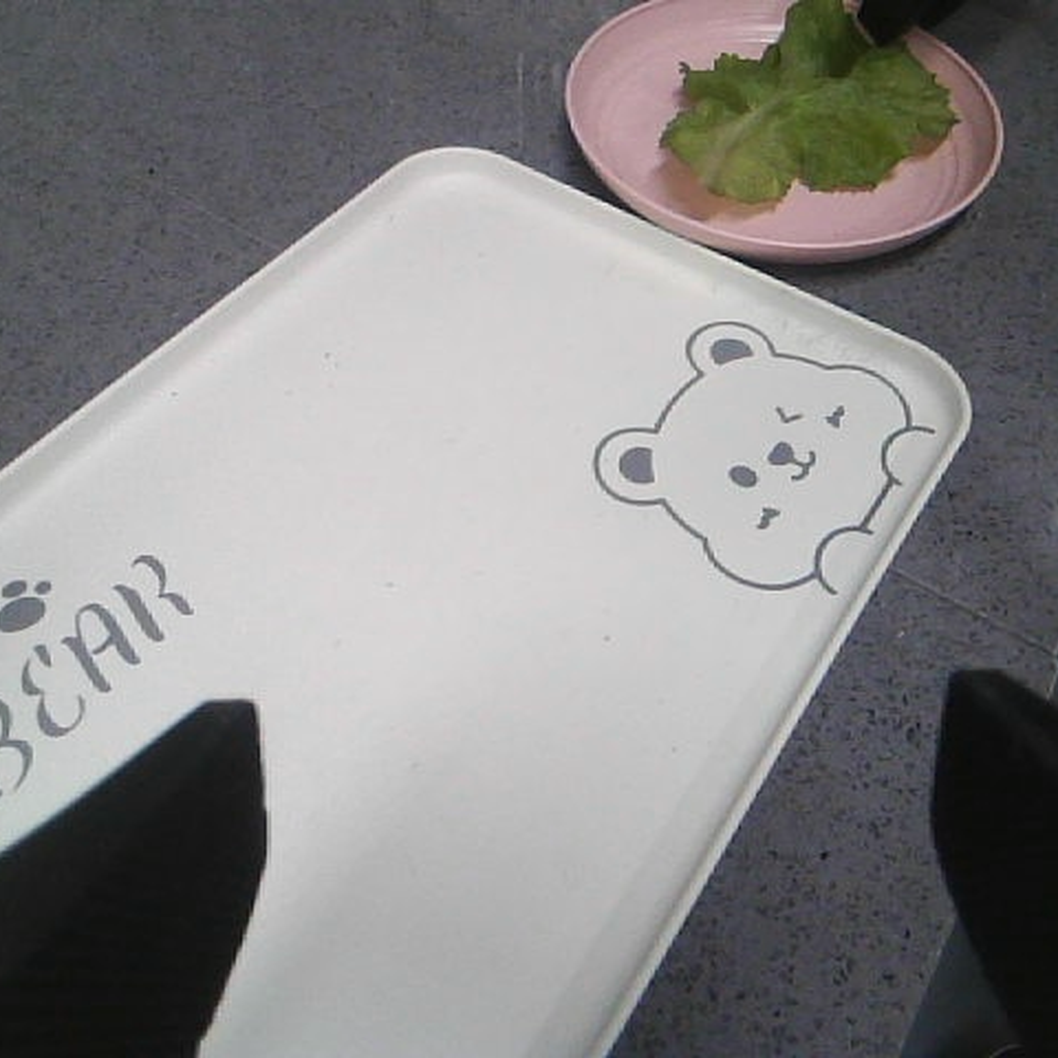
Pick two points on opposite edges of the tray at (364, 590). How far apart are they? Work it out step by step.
Actual span ≈ 26.5 cm
Opposite edges: (69, 419), (742, 810)
Span in pixels = sqrt((742 - 69)^2 + (810 - 419)^2) = 778 px
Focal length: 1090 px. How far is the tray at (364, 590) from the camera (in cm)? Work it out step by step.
Depth = focal length * actual span / span in pixels = 1090 * 26.5 / 778 = 37.1 cm
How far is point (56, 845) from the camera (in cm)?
8.7
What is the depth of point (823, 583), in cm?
36.9
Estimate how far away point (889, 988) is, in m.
0.298
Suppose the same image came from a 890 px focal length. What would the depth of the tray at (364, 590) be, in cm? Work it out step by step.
Depth = focal length * actual span / span in pixels = 890 * 26.5 / 778 = 30.3 cm
